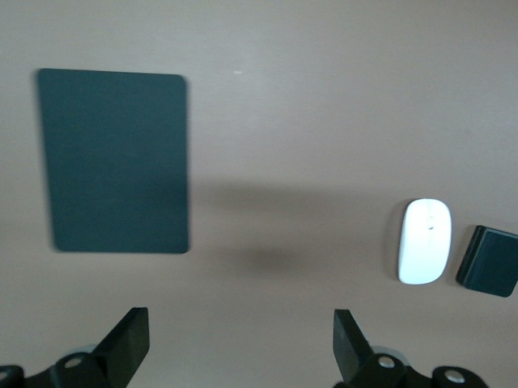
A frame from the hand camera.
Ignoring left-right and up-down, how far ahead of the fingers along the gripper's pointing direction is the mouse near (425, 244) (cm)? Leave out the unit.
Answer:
22.1
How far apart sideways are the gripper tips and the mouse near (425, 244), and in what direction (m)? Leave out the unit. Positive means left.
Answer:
-0.212
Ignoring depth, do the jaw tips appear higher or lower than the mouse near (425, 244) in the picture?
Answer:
lower
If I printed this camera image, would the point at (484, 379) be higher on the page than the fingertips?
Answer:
no
